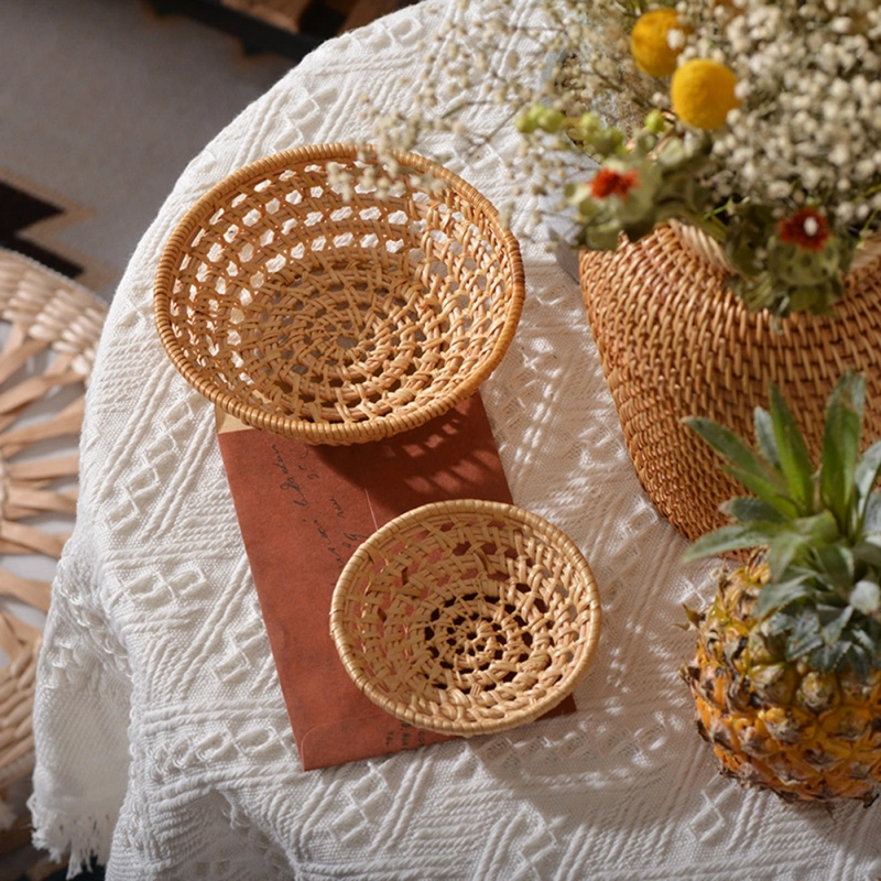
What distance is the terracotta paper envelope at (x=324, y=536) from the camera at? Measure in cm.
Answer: 97.6cm
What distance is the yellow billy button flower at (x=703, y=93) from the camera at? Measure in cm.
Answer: 72.2cm
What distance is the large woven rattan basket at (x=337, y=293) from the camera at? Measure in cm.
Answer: 103.8cm
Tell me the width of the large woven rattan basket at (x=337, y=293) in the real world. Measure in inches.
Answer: 8.7in
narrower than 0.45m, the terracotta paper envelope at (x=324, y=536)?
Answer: yes
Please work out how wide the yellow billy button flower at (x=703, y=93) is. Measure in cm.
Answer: 3.0cm
